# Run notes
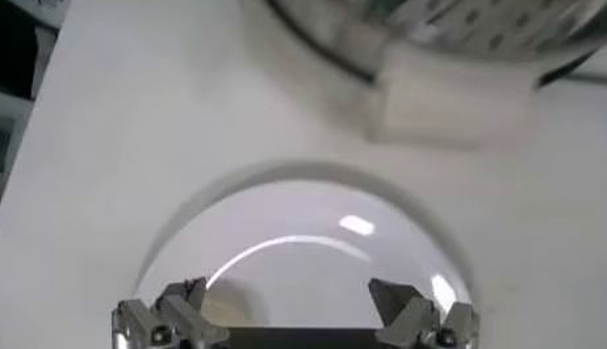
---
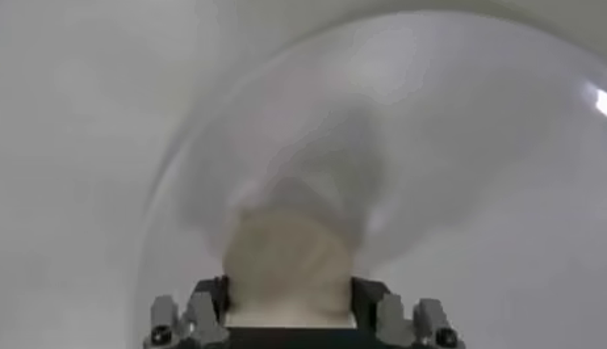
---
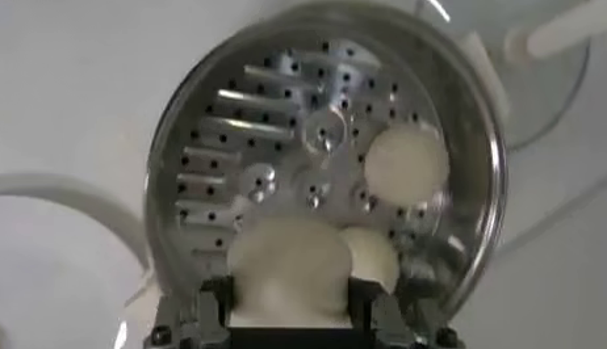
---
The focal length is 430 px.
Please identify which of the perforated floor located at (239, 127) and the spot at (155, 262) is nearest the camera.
The spot at (155, 262)
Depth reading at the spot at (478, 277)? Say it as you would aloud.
Fifteen inches
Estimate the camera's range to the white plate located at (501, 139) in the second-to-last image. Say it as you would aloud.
Ten inches
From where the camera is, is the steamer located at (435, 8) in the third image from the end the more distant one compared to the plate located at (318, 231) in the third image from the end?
No
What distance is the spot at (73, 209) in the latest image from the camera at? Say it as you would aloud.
Eighteen inches
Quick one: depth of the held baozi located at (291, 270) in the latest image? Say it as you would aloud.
Nine inches
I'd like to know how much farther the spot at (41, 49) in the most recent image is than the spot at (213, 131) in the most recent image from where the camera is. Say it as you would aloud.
Three inches
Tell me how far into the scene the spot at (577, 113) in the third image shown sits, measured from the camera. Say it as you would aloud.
Twenty-seven inches
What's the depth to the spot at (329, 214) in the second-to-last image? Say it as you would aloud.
Nine inches
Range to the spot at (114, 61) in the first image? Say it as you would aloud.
Sixteen inches
